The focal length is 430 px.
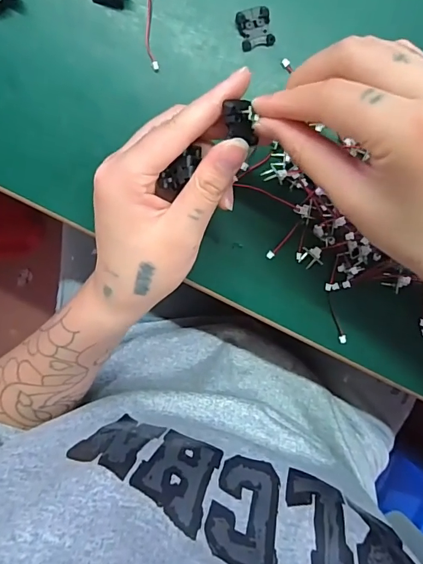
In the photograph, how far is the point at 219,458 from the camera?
30.3 cm

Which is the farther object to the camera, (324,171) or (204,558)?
(204,558)

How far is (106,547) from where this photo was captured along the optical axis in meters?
0.212

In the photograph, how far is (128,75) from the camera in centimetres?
26.4

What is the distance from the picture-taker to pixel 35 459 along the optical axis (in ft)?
0.858

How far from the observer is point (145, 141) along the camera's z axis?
0.671 ft

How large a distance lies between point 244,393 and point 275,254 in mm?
177

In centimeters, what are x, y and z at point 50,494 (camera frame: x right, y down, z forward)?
(-8.0, 10.3, 22.9)

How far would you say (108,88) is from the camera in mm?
266

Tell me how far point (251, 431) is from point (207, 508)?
4.39 inches

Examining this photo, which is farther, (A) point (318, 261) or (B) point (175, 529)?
(A) point (318, 261)

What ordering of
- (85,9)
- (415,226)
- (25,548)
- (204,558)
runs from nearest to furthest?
(415,226) < (25,548) < (204,558) < (85,9)

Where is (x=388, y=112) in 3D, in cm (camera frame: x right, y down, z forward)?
(6.5, -6.3, 15.1)

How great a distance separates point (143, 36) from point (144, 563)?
28.7cm

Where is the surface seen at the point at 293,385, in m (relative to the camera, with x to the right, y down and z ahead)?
(0.080, 0.096, 0.435)

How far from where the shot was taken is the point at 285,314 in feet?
0.982

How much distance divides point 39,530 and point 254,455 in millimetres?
147

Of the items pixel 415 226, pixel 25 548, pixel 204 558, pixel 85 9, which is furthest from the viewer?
pixel 85 9

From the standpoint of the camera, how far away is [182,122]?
0.204 m

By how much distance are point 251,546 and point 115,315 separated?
5.67 inches

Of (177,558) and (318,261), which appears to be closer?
(177,558)

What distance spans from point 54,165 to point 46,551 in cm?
20.8

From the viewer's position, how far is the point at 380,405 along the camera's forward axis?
46.6 cm
